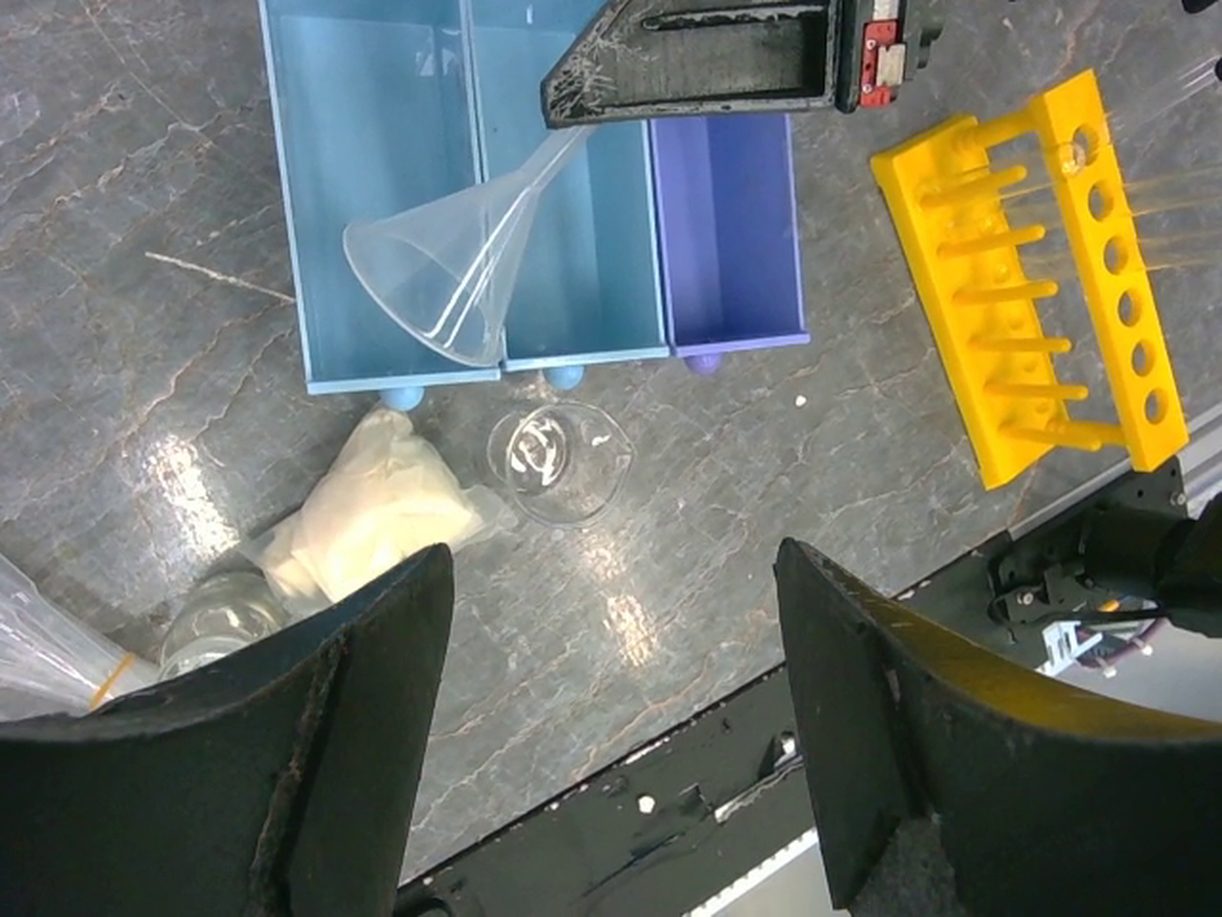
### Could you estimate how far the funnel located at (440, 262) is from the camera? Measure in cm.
23.7 centimetres.

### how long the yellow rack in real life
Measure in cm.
20.8 centimetres.

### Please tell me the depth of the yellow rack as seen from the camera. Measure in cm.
45.6 centimetres.

